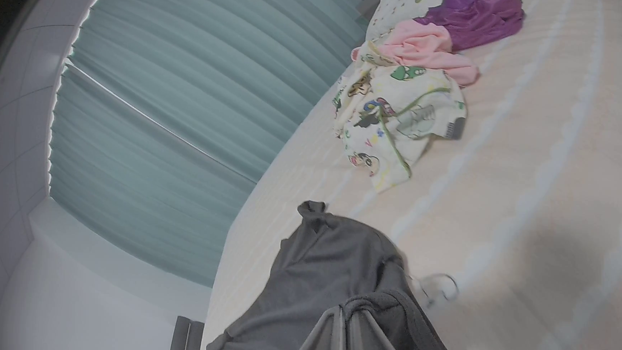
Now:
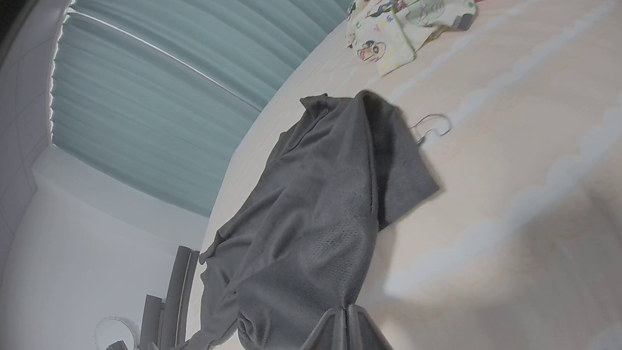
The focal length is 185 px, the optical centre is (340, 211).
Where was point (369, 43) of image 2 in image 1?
[361, 155]
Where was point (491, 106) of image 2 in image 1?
[496, 268]
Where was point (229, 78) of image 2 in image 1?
[222, 152]
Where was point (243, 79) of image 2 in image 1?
[236, 153]
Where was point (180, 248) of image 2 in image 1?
[179, 318]
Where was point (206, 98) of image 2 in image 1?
[201, 171]
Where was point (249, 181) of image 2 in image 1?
[251, 276]
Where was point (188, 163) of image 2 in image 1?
[185, 233]
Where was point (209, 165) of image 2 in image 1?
[206, 235]
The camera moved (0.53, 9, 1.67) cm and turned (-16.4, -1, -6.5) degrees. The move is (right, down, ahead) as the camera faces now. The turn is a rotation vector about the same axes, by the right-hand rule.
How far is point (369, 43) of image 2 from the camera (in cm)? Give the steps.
Match in image 1: (361, 155)
Lens distortion: too large to triangulate
Depth ≈ 19.6 cm
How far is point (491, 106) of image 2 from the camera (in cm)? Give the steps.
Match in image 1: (496, 268)
Lens distortion: too large to triangulate
Depth ≈ 9.1 cm
